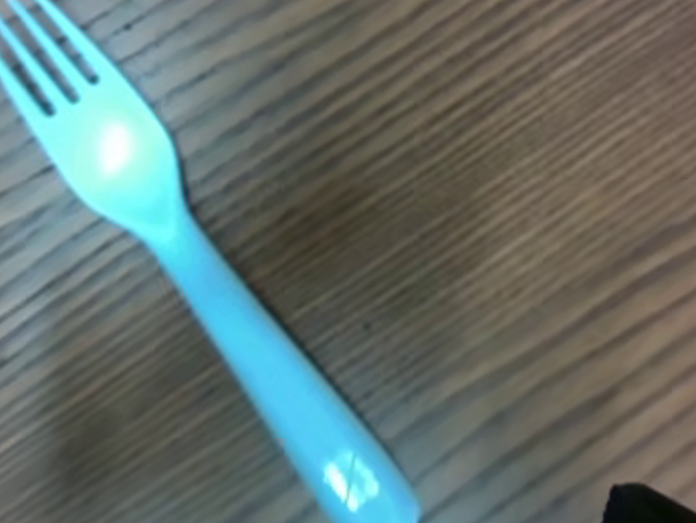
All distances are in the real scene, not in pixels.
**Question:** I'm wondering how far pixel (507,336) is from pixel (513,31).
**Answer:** 0.077 m.

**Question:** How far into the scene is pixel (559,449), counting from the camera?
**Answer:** 0.184 m.

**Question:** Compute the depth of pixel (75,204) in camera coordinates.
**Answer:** 0.150 m.

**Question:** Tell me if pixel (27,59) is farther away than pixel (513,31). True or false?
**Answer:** False.

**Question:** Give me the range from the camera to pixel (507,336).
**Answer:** 0.177 m.

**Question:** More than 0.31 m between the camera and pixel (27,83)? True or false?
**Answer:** False.

